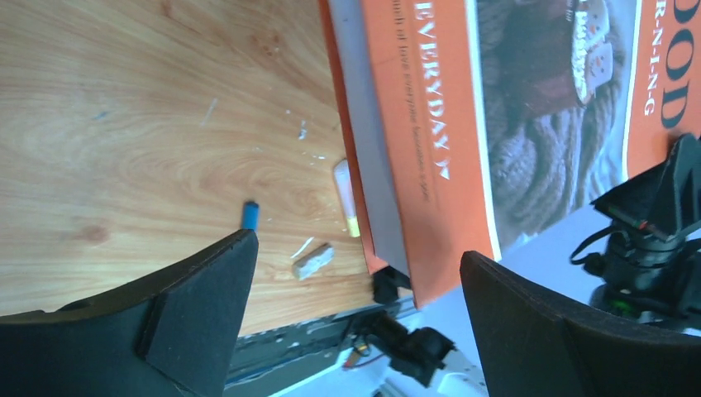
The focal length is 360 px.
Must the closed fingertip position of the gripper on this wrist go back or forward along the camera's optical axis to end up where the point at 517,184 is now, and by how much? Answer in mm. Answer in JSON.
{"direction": "forward", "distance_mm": 23}

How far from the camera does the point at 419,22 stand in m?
0.13

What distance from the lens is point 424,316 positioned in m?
0.95

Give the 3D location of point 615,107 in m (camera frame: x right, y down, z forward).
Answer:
(0.150, -0.055, 0.205)

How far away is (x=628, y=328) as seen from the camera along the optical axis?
0.215 ft

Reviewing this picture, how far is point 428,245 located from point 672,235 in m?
0.25

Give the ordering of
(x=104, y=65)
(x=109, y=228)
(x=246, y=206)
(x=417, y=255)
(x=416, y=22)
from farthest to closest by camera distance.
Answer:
(x=246, y=206) > (x=109, y=228) > (x=104, y=65) > (x=417, y=255) > (x=416, y=22)

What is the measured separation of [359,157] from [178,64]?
0.14m

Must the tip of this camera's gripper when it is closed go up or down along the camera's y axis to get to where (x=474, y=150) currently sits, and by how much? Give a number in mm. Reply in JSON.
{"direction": "up", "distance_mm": 41}

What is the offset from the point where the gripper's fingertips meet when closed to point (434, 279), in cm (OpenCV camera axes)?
(3.4, 1.5, 0.6)

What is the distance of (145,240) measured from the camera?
0.25 m

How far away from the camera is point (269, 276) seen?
37.6 cm

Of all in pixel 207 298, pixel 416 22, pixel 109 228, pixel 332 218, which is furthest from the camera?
pixel 332 218

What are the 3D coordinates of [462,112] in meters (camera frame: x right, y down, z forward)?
(0.043, -0.037, 0.146)

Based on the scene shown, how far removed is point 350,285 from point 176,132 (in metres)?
0.36

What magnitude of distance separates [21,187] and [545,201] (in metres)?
0.27

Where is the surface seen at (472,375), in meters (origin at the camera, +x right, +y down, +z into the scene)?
(0.184, 0.275, 0.564)

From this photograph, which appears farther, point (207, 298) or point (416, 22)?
point (416, 22)

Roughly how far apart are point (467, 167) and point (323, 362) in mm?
521

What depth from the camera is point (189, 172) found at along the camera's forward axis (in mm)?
251

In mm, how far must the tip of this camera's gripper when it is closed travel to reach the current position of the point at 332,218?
273

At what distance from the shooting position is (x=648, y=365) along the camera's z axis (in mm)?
52

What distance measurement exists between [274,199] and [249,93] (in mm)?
103

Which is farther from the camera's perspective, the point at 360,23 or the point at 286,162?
the point at 286,162

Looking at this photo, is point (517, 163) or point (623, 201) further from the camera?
point (623, 201)

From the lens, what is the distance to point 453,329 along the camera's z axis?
2.980 feet

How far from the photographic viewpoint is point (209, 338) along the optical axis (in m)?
0.10
